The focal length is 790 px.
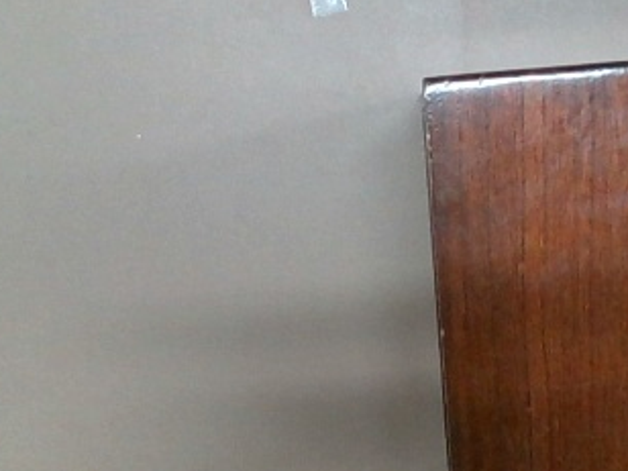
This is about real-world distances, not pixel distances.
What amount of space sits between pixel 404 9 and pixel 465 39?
1.84 inches

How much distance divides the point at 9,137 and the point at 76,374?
0.588 ft

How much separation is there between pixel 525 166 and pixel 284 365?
296mm

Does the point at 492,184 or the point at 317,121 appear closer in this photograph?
the point at 492,184

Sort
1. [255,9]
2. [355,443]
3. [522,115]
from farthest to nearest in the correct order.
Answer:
[355,443] → [255,9] → [522,115]

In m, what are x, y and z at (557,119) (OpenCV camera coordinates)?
(0.105, -0.050, 0.331)

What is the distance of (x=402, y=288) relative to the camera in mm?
561

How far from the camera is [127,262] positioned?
1.912ft

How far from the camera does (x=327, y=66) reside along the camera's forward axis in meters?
0.545

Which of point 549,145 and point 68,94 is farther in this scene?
point 68,94

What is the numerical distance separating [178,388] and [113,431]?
6.1cm

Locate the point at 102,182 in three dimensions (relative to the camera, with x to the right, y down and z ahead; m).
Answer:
(-0.150, -0.038, 0.576)

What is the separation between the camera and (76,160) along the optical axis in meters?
0.576

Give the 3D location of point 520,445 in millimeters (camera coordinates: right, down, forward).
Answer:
(94, 95, 354)

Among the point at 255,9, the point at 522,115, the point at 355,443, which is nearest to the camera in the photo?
the point at 522,115

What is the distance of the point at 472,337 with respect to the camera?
35.0 cm

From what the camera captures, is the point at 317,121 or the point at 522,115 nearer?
the point at 522,115

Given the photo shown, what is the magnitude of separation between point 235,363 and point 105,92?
21.5cm

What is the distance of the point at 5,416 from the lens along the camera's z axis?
611 millimetres

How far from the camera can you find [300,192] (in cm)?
56.0

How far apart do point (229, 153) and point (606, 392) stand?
0.315 m

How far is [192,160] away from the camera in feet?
1.858

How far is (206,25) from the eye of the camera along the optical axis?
1.808 feet
